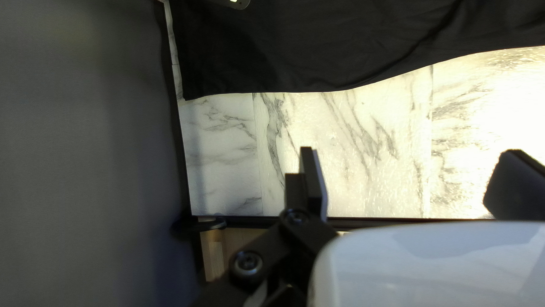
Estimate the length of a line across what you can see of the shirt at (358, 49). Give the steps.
True size ≈ 53.7 cm
Edge pixels: (178, 49), (498, 49)
Apparent size = 498 - 178 = 320 px
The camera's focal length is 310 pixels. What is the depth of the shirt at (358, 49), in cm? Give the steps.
Distance from the camera = focal length * true size / apparent size = 310 * 53.7 / 320 = 52.0 cm
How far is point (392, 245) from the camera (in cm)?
7.3
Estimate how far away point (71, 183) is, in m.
0.416
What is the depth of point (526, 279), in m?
0.064
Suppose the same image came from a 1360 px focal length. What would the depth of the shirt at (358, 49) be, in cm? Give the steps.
Distance from the camera = focal length * true size / apparent size = 1360 * 53.7 / 320 = 228.2 cm
